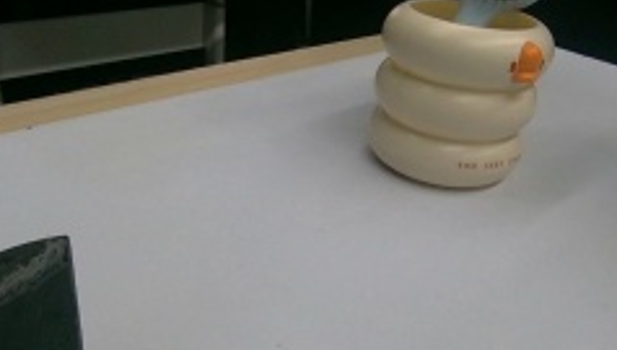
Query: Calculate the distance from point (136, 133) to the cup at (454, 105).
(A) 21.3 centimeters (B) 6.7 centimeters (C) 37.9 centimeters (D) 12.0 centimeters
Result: (A) 21.3 centimeters
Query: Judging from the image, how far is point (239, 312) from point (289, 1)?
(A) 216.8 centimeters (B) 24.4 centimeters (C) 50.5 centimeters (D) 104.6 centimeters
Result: (A) 216.8 centimeters
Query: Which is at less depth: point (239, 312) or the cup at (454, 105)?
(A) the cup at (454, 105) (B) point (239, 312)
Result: (B) point (239, 312)
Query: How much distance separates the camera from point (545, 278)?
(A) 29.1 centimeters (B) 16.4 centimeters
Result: (A) 29.1 centimeters
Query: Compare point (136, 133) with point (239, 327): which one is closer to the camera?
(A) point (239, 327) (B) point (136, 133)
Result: (A) point (239, 327)
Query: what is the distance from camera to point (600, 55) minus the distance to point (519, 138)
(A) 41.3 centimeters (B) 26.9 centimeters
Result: (A) 41.3 centimeters
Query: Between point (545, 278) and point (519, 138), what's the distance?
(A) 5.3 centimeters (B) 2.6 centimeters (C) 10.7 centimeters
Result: (C) 10.7 centimeters
